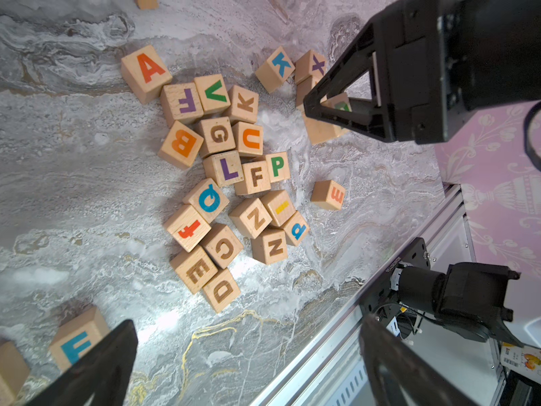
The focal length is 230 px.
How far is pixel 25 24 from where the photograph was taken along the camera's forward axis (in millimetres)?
159

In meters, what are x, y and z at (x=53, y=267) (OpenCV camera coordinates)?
(-0.175, 0.049, 0.169)

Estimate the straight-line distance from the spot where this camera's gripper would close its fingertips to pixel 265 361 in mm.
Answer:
227

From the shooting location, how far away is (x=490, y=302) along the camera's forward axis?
0.992 feet

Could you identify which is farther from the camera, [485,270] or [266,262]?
[485,270]

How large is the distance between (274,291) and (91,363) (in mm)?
238

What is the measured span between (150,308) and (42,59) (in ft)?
0.716

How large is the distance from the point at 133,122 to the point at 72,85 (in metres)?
0.052

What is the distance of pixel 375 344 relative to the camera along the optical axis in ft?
0.290

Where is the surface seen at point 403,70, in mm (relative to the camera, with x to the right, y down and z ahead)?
(63, -60, 116)

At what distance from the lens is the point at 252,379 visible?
0.270 metres

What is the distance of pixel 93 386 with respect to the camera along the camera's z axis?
65 mm

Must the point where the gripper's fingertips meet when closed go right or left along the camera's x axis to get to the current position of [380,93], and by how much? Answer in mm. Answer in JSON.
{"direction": "right", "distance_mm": 68}

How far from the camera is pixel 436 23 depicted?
0.333 ft

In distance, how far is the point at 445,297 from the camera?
0.345 meters

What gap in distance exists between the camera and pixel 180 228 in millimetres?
196

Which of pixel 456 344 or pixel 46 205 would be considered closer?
pixel 46 205

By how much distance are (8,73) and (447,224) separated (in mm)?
726

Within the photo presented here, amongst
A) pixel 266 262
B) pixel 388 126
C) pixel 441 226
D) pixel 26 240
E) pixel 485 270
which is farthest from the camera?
pixel 441 226

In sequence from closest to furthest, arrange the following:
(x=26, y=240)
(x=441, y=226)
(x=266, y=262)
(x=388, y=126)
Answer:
1. (x=388, y=126)
2. (x=26, y=240)
3. (x=266, y=262)
4. (x=441, y=226)

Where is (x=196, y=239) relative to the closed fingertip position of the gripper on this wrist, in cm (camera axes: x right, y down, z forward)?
(-5.9, -1.8, 10.9)

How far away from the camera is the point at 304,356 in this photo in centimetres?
31.6

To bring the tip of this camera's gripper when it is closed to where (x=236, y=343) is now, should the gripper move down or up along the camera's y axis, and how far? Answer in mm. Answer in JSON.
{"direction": "down", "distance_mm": 100}

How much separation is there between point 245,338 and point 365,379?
0.798ft

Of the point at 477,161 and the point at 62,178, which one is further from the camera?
the point at 477,161

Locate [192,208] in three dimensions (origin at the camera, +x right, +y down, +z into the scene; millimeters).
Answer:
(-72, 5, 202)
